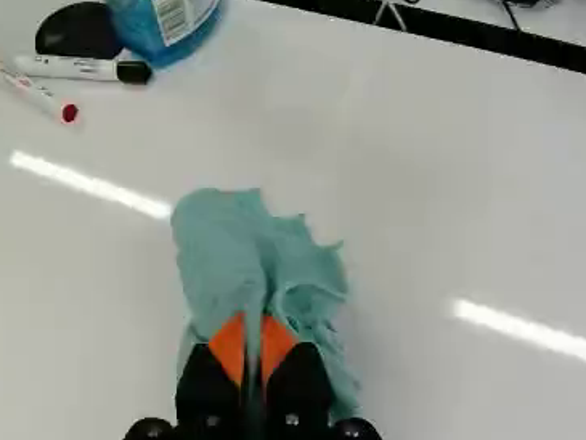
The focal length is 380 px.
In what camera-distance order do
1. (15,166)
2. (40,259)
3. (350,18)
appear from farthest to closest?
(350,18), (15,166), (40,259)

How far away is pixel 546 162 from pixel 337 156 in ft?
0.556

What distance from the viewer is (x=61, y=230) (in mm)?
277

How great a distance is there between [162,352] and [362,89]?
10.93 inches

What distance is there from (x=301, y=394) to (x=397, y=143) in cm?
26.4

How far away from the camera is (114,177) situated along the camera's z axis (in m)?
0.302

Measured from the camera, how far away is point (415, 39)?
0.395 meters

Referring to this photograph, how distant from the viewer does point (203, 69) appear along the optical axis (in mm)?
361

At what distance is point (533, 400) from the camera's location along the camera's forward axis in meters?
0.256

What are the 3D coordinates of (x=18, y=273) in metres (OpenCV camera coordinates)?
(-0.201, 0.039, 0.257)

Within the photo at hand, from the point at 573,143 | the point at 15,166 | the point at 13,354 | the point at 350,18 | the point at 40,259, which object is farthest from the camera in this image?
the point at 350,18

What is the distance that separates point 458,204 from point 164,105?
0.844 ft

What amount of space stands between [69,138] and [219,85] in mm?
137

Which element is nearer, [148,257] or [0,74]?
[148,257]

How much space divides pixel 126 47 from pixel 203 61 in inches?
2.75

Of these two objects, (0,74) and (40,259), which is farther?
(0,74)

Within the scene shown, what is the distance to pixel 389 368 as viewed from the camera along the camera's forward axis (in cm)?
25.6

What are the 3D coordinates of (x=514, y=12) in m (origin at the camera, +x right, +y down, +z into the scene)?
(0.207, -0.195, 0.412)

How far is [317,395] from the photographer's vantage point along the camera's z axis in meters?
0.118

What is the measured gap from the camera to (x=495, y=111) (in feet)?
1.192

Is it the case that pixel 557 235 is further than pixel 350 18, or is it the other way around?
pixel 350 18

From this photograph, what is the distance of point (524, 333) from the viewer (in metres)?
0.277

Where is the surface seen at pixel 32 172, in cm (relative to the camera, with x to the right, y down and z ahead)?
(-21.3, -3.9, 29.7)
